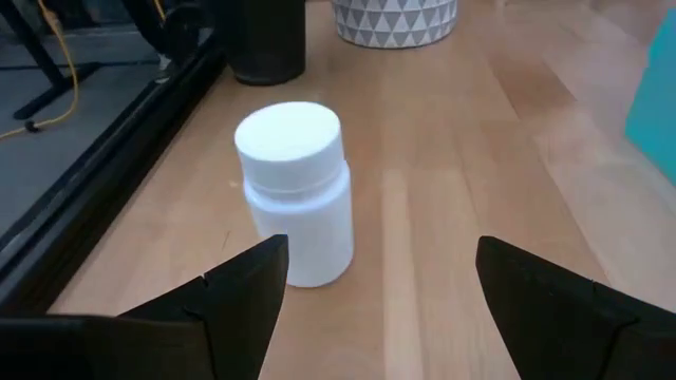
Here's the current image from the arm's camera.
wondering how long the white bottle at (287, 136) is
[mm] Estimated 78mm.
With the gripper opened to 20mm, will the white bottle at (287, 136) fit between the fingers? no
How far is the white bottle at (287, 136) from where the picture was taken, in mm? 116mm.
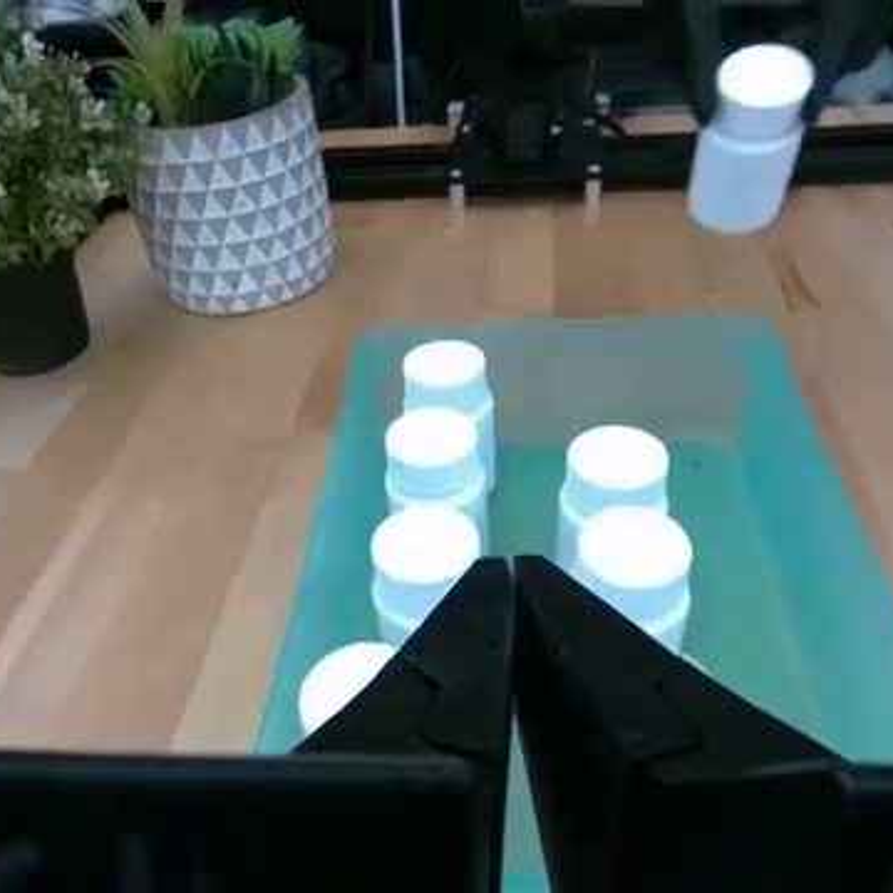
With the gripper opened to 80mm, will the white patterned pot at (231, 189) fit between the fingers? no
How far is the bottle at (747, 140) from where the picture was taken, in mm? 331mm.
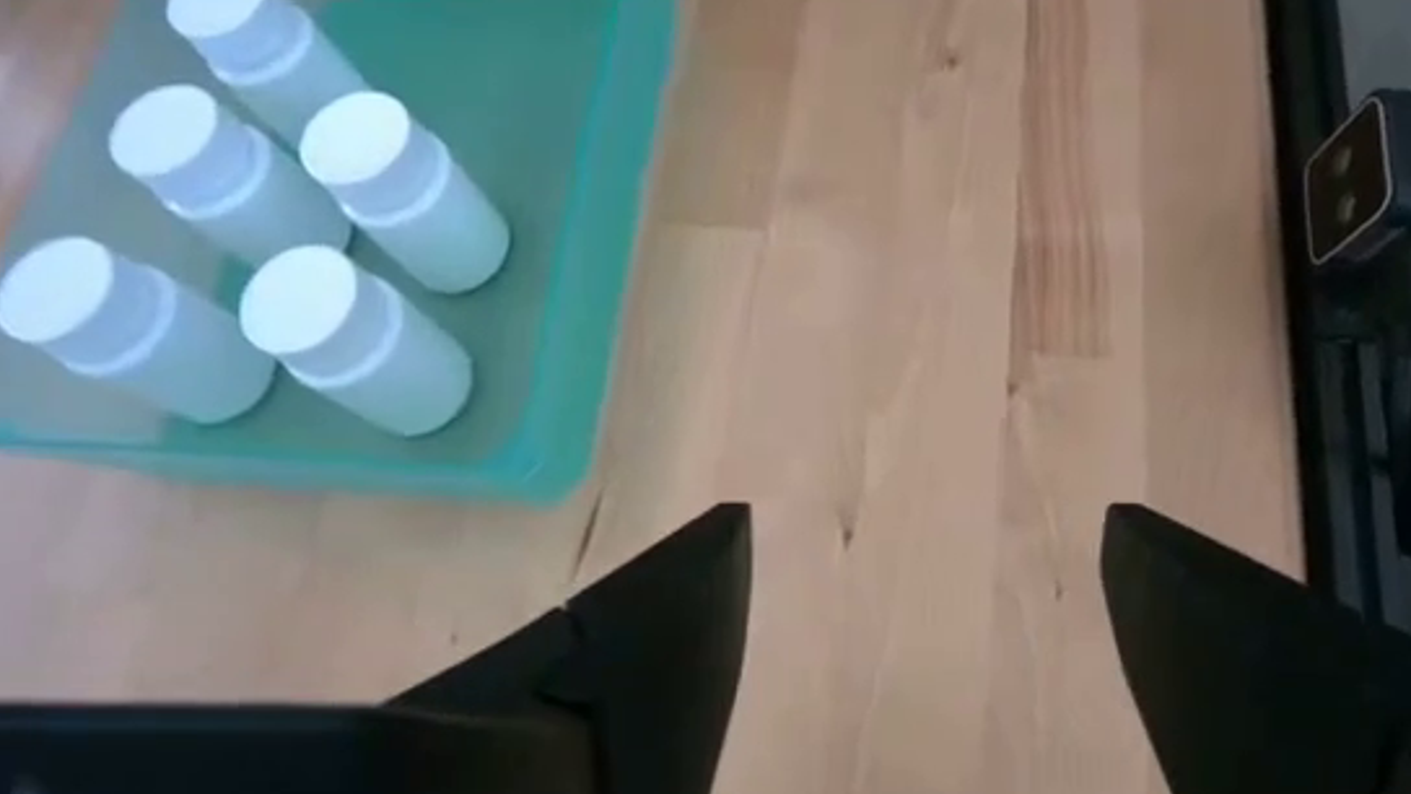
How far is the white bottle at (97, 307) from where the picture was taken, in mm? 254mm.
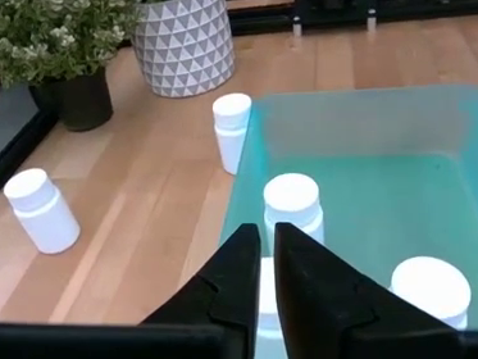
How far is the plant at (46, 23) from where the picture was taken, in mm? 404mm.
